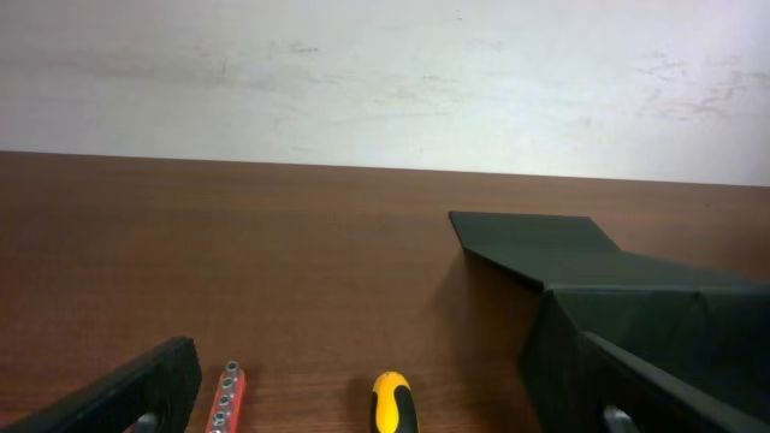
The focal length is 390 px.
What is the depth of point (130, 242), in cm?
40.5
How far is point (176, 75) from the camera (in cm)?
53.5
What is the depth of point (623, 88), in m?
0.616
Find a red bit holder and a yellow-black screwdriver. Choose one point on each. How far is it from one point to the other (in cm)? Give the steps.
Red bit holder: pixel (229, 397), depth ~ 24.9 cm
Yellow-black screwdriver: pixel (394, 413), depth ~ 23.4 cm
Offset in the image plane ~ 10.6 cm
Depth offset = 24.9 - 23.4 = 1.5 cm
Total distance = sqrt(offset in the image plane**2 + depth offset**2) = sqrt(10.6**2 + 1.5**2) = 10.7 cm
